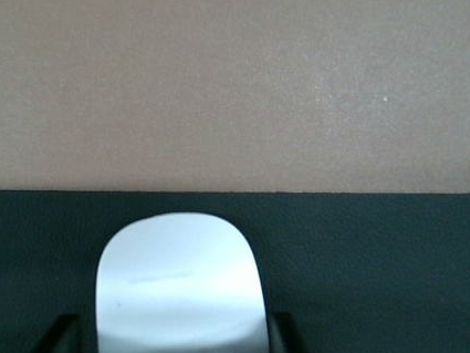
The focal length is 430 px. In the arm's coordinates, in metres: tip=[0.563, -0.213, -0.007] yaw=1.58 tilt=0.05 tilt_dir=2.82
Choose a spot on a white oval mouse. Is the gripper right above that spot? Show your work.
White oval mouse: at (178, 280)
Where the gripper would land: (176, 329)
Gap right in the picture: about 0.001 m
Gap up in the picture: about 0.024 m
Picture right, in the arm's axes = (cos(yaw), sin(yaw)) = (cos(1.58), sin(1.58)) = (-0.009, 1.000)
Picture up, in the arm's axes = (-sin(yaw), cos(yaw)) = (-1.000, -0.009)
Move = gap right * picture right + gap up * picture up = 0.001 * (-0.009, 1.000) + 0.024 * (-1.000, -0.009) = (-0.024, 0.001) m
Goal = tip + move = (0.563, -0.213) + (-0.024, 0.001) = (0.539, -0.212) m
Length of the move = sqrt((-0.024)^2 + 0.001^2) = 0.024 m
Lined up (within 0.02 m)? 0.024 >= 0.02, so no
